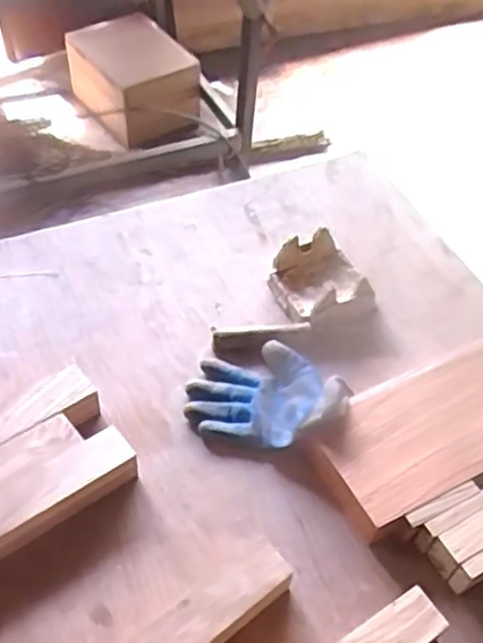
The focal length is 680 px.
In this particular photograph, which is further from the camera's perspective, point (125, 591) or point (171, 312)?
point (171, 312)

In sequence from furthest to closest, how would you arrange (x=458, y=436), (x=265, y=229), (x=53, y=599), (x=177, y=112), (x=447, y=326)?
(x=177, y=112)
(x=265, y=229)
(x=447, y=326)
(x=458, y=436)
(x=53, y=599)

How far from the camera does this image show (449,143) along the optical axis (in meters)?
2.155

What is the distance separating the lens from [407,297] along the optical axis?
85.7 centimetres

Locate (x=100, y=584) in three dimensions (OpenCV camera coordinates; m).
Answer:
(-0.130, 0.242, 0.608)

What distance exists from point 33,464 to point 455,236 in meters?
1.847

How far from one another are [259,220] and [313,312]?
7.67 inches

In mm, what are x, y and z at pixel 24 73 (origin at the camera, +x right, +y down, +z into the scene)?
(-717, -814, 2367)

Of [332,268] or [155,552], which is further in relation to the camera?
[332,268]

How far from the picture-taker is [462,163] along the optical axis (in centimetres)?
217.1

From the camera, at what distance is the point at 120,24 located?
6.631 ft

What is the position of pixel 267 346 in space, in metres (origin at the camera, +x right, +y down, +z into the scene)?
(0.030, 0.029, 0.783)

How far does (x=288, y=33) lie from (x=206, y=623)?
83.18 inches

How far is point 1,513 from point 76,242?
0.408m

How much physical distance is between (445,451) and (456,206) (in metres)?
1.688

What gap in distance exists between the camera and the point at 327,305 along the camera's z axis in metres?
0.815

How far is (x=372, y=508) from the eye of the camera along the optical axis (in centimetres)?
61.9

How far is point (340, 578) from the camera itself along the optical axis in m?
0.620

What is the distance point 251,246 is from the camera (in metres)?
0.912

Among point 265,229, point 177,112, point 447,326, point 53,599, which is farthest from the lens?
point 177,112

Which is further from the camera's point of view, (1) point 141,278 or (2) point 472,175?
(2) point 472,175

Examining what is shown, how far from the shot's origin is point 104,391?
739mm

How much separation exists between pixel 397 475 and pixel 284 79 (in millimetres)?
1720
